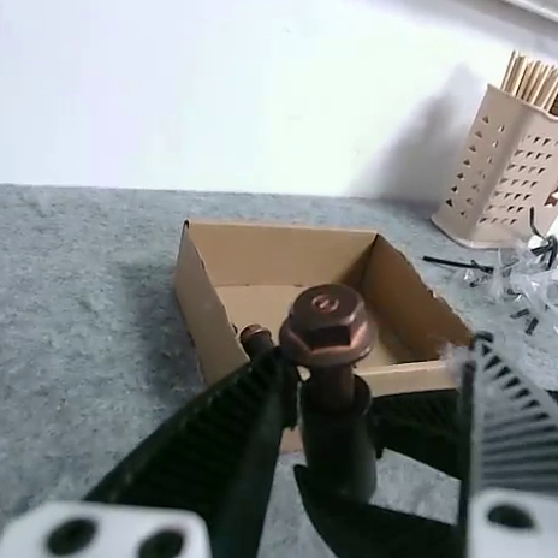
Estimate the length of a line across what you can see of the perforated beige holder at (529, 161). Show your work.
True size ≈ 15.0 cm
Edges: (490, 245), (547, 111)
Size in pixels = √((547 - 490)² + (245 - 111)²) = 146 px
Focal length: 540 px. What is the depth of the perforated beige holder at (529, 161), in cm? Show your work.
Depth = focal length × true size / size in pixels = 540 × 15.0 / 146 = 55.5 cm
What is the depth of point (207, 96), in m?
0.459
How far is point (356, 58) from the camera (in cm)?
51.7
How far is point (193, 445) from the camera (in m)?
0.094
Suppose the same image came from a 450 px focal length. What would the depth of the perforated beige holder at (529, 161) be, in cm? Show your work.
Depth = focal length × true size / size in pixels = 450 × 15.0 / 146 = 46.2 cm
